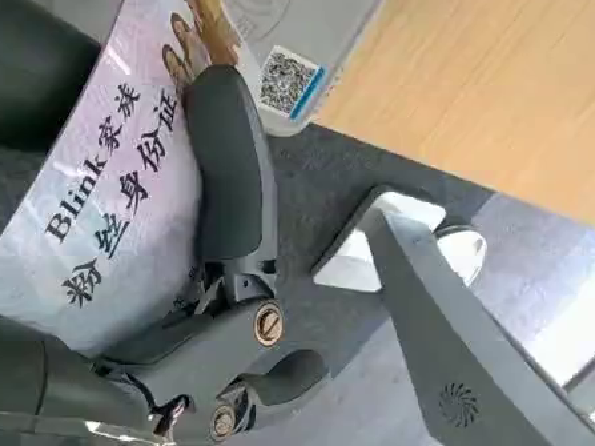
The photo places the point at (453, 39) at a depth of 0.3 metres.
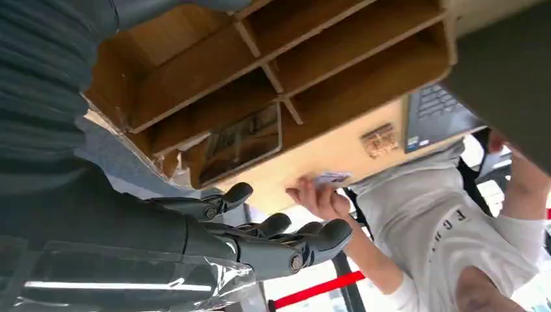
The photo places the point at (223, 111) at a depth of 0.2 metres.
